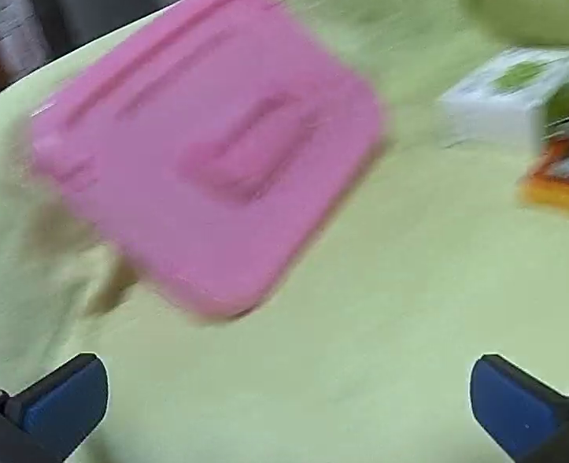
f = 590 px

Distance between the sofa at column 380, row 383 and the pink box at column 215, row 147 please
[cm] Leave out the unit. 18.4
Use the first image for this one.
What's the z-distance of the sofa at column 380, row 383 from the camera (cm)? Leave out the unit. 27.3
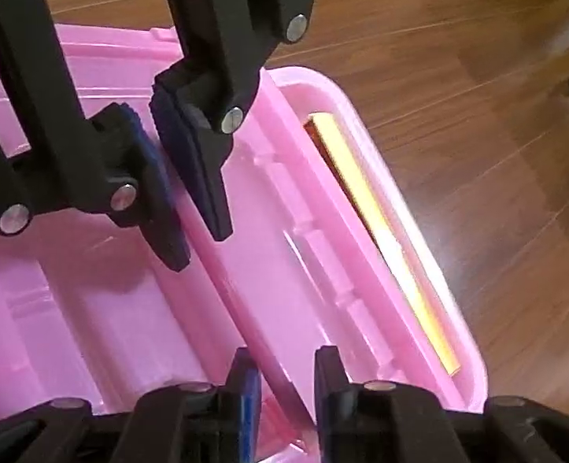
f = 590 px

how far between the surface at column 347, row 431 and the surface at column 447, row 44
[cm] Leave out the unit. 106.0
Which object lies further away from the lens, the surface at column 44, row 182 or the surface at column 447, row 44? surface at column 447, row 44
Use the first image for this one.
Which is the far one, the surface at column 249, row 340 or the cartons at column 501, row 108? cartons at column 501, row 108
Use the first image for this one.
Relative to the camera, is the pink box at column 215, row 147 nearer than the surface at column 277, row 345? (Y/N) N
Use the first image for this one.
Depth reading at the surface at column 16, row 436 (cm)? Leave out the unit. 7.4
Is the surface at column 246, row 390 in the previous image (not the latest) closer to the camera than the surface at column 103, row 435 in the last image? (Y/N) N
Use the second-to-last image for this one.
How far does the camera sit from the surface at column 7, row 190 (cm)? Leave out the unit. 33.5
